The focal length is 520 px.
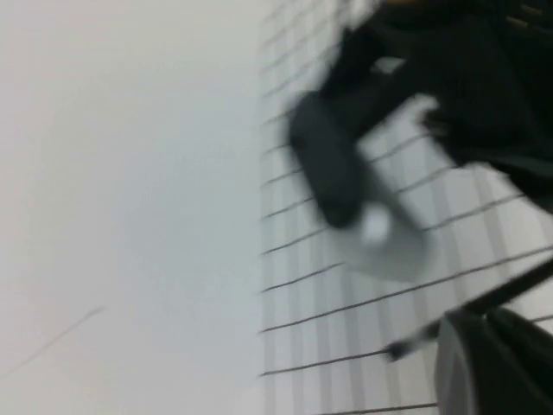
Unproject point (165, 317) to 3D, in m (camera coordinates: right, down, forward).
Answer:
(-0.116, 0.111, 0.563)

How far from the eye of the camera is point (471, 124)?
177mm

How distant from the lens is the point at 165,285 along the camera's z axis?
0.576 metres

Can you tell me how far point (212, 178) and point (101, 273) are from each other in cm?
16.5

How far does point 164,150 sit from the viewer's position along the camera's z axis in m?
0.636

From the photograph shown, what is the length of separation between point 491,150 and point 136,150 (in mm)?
520

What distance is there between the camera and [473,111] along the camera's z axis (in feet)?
0.569

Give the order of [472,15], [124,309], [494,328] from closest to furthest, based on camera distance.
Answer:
[494,328], [472,15], [124,309]

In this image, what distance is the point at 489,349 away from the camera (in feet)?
0.298

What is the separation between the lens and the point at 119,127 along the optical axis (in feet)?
2.133

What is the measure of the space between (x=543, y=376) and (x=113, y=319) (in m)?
0.529

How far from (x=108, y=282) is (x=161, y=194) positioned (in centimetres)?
11.6

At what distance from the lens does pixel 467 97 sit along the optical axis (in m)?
0.171

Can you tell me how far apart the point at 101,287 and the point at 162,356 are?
0.340 ft

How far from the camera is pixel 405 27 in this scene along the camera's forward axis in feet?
0.542

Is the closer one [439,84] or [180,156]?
[439,84]

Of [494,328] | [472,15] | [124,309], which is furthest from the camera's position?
[124,309]

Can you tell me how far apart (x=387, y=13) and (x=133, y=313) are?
0.472 m

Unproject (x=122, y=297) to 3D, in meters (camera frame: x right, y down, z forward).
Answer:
(-0.164, 0.091, 0.571)

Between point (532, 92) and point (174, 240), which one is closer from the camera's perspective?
point (532, 92)

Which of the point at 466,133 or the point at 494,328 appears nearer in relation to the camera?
the point at 494,328

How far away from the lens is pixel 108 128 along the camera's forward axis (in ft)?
2.135

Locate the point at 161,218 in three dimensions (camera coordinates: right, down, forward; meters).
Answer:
(-0.130, 0.004, 0.604)
